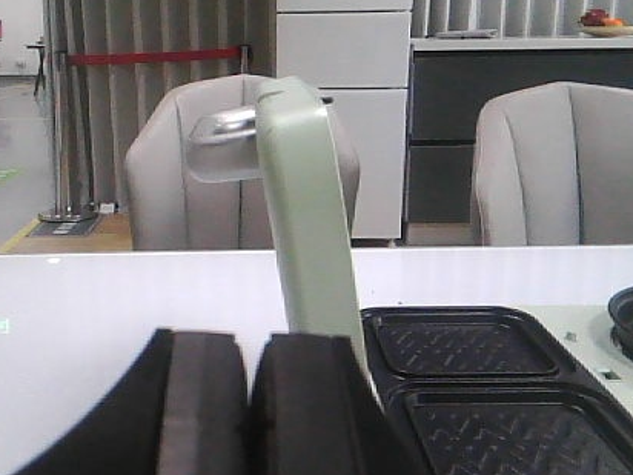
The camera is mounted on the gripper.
Query: If I'm looking through this camera, how far away is the spot at pixel (x=603, y=112)? Answer in inches. Roughly is fine. Leave out the unit.
Result: 58
Query: At what distance from the camera does the spot at pixel (x=20, y=295) appear? Answer in inches. Roughly is fine. Leave out the unit.
Result: 31
Query: What's the distance from my viewpoint to the spot at pixel (x=292, y=248)? Answer in inches. Roughly is fine. Leave out the unit.
Result: 13
Query: From the camera, how far is the spot at pixel (x=62, y=325)? Answer in inches. Roughly is fine. Leave out the unit.
Result: 28
Query: The spot at pixel (x=208, y=94) — depth? Answer in inches. Roughly is fine. Leave out the unit.
Result: 65
Query: What's the depth to the spot at pixel (x=252, y=85)? Answer in inches. Roughly is fine. Leave out the unit.
Result: 67
